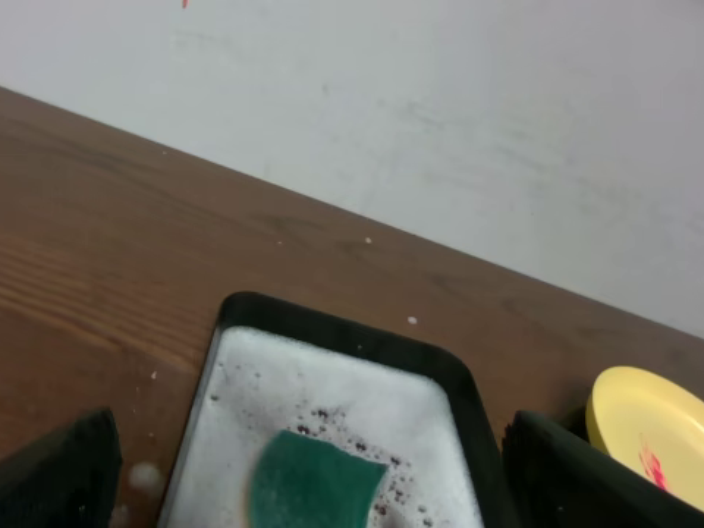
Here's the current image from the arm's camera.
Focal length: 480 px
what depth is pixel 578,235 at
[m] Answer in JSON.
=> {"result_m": 0.629}
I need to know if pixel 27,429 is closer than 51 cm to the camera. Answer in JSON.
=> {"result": true}
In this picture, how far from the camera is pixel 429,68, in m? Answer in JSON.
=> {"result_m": 0.517}
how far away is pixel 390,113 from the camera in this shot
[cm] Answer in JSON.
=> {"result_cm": 54.2}
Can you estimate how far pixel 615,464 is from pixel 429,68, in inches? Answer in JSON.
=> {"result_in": 19.9}
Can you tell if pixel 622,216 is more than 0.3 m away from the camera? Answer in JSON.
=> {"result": true}
